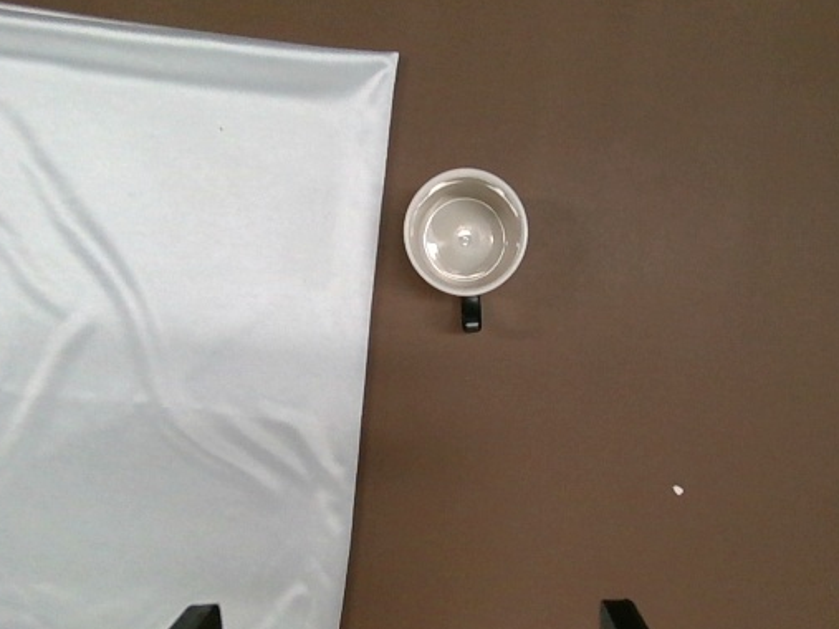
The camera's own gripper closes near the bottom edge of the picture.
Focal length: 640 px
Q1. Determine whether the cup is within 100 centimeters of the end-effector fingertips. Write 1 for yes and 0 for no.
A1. 1

